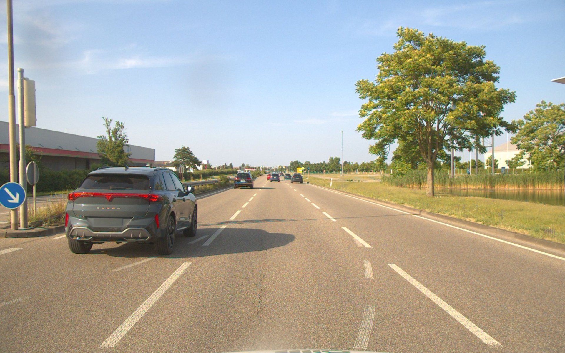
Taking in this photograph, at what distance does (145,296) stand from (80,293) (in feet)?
3.05

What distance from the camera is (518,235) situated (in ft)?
39.4

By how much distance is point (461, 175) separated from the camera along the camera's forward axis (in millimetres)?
64948

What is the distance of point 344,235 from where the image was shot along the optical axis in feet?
40.3

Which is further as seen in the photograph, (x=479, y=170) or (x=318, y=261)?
(x=479, y=170)

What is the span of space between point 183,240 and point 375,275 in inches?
187

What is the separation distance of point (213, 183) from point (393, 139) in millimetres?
19160

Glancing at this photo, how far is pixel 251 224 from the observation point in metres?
14.5

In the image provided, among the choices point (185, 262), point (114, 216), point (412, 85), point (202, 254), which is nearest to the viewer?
point (114, 216)

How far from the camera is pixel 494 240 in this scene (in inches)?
460

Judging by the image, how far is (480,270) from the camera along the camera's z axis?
787cm

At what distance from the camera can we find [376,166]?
39451 millimetres

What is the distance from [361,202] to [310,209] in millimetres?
7333

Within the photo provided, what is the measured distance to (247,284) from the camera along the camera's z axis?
6719 mm

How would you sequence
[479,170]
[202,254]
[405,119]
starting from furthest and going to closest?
[479,170]
[405,119]
[202,254]

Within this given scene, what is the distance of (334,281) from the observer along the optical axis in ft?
22.4

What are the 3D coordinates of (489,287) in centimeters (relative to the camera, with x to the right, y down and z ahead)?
(284, 153, 667)

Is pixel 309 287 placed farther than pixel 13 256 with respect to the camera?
No

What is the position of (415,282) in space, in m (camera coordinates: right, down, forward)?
(1.88, 1.51, 6.92)

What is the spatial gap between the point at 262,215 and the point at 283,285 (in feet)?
37.8

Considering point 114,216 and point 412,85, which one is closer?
point 114,216

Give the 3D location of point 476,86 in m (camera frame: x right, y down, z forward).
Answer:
(12.62, -5.54, 31.71)

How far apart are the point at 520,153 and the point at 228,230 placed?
6673 cm
